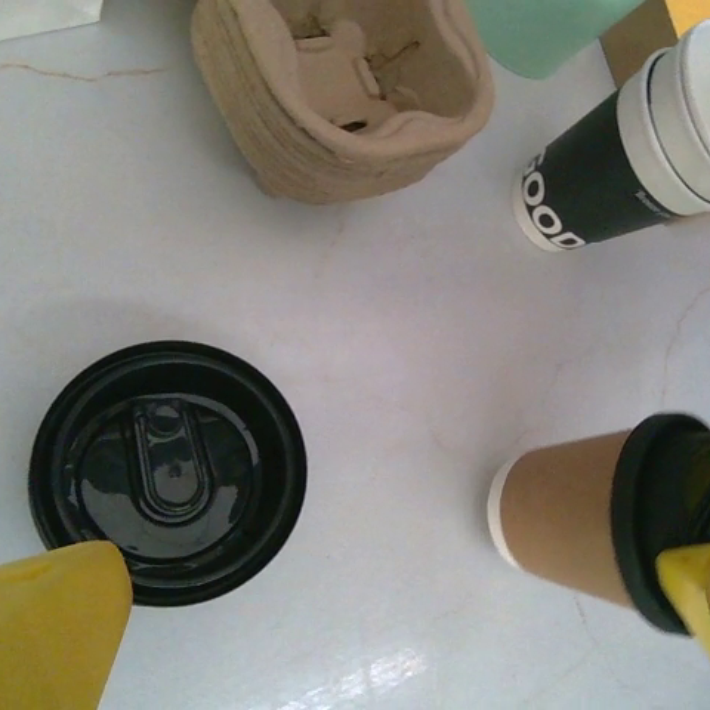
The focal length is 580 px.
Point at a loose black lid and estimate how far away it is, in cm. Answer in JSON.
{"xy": [167, 471], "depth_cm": 21.1}
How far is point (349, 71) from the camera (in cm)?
26.1
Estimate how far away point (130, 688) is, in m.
0.216
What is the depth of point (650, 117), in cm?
27.3
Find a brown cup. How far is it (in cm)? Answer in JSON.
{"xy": [562, 518], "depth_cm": 25.1}
